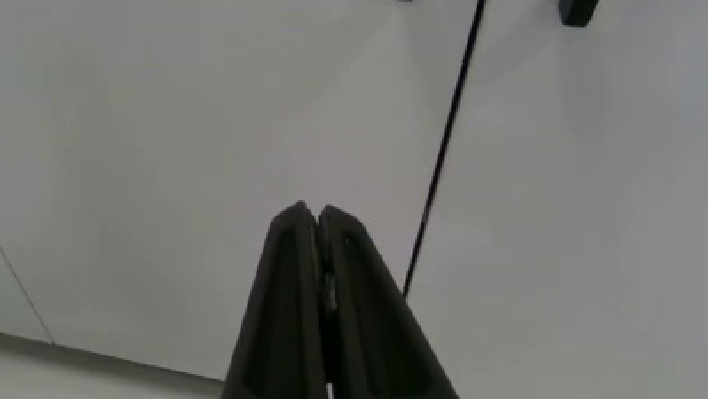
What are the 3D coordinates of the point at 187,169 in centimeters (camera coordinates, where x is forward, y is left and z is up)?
(40.6, 11.7, 2.1)

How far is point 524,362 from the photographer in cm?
50.5

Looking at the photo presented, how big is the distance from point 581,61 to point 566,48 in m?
0.010

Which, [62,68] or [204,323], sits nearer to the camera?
[62,68]

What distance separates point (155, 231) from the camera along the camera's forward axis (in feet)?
1.514

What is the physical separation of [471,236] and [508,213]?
3.1cm

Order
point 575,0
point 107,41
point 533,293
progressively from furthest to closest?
point 533,293
point 107,41
point 575,0

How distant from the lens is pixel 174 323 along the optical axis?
1.831 feet

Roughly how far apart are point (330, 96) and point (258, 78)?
0.044m

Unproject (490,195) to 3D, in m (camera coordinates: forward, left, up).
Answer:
(0.378, -0.083, 0.001)

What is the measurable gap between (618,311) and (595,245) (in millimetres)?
75

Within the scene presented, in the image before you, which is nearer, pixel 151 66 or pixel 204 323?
pixel 151 66

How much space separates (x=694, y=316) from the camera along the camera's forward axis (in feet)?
1.422

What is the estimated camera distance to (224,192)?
16.42 inches

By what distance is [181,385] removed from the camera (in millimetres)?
727

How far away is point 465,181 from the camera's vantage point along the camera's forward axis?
1.221 feet

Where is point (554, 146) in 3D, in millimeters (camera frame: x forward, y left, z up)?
(345, -110, 28)

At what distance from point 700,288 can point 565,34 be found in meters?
0.218

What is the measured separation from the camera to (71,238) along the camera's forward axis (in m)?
0.491

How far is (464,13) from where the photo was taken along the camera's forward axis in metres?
0.299

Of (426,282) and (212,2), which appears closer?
(212,2)

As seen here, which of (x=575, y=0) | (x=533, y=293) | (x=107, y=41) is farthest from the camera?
(x=533, y=293)

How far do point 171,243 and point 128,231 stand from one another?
38mm
